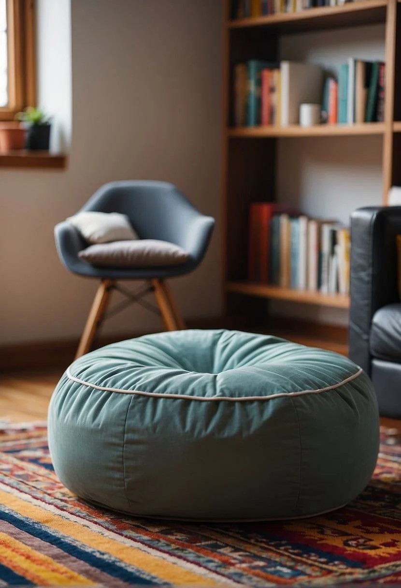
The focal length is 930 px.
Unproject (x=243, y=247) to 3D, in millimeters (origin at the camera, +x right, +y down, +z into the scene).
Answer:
(223, -240, 4809)

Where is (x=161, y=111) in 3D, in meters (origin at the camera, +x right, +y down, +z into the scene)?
(-0.19, -0.90, 4.60)

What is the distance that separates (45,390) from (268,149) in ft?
6.14

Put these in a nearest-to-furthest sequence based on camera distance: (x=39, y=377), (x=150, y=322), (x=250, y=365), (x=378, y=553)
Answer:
(x=378, y=553), (x=250, y=365), (x=39, y=377), (x=150, y=322)

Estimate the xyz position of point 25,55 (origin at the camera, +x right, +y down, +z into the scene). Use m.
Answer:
(-0.82, -1.12, 4.38)

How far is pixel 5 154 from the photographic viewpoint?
13.4ft

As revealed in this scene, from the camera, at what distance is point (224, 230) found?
15.3 feet

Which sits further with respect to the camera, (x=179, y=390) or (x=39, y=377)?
(x=39, y=377)

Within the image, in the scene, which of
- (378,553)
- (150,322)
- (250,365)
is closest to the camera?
(378,553)

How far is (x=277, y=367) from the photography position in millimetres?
2229

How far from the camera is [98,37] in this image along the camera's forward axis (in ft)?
14.2

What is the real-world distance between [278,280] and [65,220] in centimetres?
110

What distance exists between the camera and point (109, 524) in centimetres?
213

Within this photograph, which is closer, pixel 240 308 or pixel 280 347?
pixel 280 347

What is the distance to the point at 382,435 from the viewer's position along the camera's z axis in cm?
303

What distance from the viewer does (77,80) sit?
4.27 metres

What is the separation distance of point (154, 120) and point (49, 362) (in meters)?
1.29

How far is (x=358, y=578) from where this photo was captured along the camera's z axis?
1.82 m

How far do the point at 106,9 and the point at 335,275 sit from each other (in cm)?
163

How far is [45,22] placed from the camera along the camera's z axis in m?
4.33

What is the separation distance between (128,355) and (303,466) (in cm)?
58

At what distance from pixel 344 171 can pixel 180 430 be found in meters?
2.76
